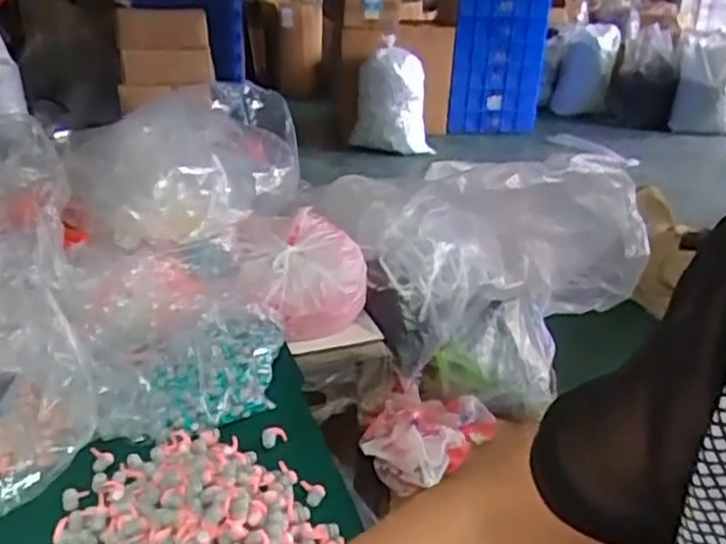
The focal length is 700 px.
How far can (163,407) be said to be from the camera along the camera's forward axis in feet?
2.315

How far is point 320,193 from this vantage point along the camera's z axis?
50.81 inches

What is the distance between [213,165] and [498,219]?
1.868ft

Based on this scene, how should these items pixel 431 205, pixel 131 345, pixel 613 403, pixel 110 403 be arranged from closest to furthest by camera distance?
pixel 613 403 < pixel 110 403 < pixel 131 345 < pixel 431 205

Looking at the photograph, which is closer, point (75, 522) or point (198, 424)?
point (75, 522)

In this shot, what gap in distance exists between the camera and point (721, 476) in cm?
27.5

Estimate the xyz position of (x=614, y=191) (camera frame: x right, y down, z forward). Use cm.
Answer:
(51.2, -16.3, 143.0)

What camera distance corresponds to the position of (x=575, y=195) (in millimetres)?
1411

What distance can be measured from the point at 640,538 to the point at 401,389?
75.4 centimetres

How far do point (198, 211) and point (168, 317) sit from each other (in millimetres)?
233

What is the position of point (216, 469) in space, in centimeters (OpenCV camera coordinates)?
(-13.2, 17.7, 63.1)

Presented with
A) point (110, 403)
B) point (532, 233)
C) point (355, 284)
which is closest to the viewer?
point (110, 403)

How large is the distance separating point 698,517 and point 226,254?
769mm

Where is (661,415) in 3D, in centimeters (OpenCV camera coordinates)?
(13.0, 6.3, 30.6)

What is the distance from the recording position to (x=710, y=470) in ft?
0.907

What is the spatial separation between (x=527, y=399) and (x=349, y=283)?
420 millimetres

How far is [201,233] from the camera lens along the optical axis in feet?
3.196

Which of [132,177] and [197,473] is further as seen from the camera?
[132,177]

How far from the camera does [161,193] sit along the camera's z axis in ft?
3.120

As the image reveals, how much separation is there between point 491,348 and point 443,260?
0.601 feet

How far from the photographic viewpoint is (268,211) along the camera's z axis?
1.178 meters

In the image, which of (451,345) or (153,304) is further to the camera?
(451,345)

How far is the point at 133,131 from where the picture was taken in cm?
103.7
